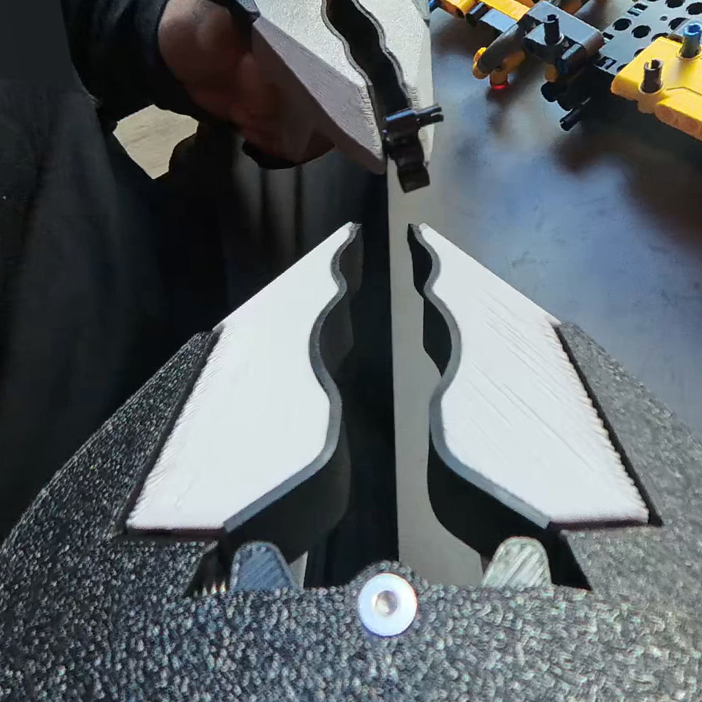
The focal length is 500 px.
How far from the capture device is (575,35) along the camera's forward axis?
15.3 centimetres

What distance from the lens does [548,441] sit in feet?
0.244

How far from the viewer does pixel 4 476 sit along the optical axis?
8.42 inches

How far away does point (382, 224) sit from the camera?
0.223 metres

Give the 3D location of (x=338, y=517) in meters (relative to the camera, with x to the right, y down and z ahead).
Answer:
(-0.001, 0.024, 0.081)

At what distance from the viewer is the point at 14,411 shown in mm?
215

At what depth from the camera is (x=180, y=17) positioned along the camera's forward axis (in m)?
0.235

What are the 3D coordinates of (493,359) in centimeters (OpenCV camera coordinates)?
(2.6, 0.1, 8.8)

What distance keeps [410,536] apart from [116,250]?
20.1 cm

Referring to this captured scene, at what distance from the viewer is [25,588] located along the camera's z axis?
64mm

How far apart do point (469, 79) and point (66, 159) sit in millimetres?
205

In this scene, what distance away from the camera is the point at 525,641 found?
52 mm

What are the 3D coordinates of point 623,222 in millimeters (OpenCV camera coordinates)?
(94, -45, 161)

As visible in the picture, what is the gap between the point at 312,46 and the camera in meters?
0.147
